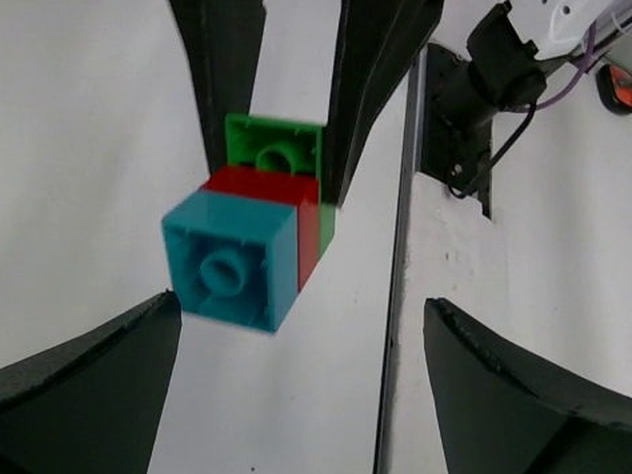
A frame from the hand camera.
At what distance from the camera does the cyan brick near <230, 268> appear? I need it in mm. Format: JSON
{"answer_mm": 140}
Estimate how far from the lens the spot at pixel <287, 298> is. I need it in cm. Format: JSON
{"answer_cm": 15}
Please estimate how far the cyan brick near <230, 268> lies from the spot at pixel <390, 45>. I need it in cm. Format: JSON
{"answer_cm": 7}
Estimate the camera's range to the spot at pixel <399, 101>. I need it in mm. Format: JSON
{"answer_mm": 580}
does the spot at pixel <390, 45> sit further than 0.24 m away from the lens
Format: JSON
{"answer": false}
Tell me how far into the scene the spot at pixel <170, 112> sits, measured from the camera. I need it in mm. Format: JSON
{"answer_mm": 438}
